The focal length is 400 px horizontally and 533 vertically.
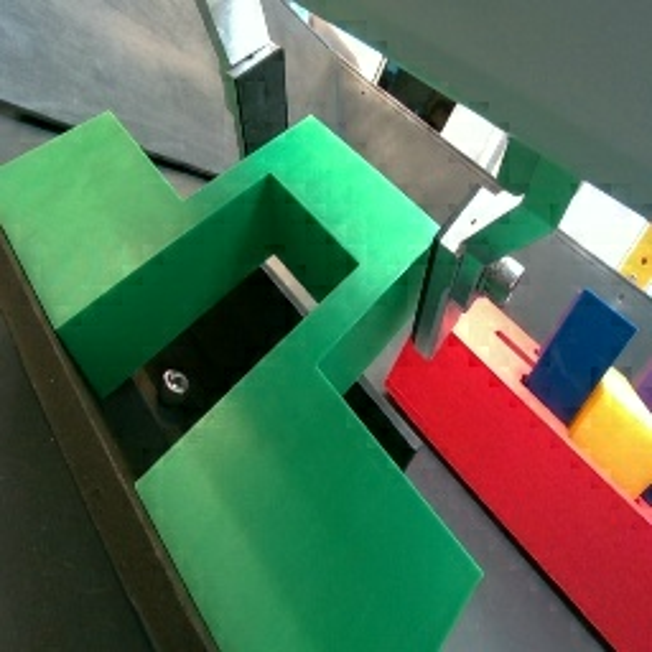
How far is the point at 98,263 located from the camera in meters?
0.115

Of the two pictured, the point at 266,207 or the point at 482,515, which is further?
the point at 482,515

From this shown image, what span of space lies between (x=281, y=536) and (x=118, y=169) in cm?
10.7

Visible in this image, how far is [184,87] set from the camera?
345mm

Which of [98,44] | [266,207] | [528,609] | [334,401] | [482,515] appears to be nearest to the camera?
[334,401]

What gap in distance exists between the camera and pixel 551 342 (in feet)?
0.789

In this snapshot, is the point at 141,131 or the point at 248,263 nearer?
the point at 248,263

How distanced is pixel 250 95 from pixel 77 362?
0.285ft

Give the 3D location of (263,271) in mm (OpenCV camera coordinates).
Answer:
(-21, -15, 151)

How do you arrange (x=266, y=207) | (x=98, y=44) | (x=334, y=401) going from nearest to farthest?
1. (x=334, y=401)
2. (x=266, y=207)
3. (x=98, y=44)

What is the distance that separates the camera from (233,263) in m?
0.141

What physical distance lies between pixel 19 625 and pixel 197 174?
0.311 metres

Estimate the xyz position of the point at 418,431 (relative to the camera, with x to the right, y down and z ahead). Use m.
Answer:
(0.064, 0.051, 0.254)

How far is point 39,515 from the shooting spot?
0.101 meters

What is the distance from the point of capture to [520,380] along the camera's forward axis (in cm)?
25.2

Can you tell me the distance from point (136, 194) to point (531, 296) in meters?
0.483

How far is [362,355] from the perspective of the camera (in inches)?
4.74

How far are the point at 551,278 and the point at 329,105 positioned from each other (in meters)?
0.348

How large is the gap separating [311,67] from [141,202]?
1.598 feet

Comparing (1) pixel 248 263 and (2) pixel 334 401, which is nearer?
(2) pixel 334 401

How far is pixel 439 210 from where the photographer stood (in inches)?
21.43

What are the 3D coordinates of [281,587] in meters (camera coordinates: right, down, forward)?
(-0.007, 0.038, 0.077)

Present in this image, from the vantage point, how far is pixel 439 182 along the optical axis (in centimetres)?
54.6
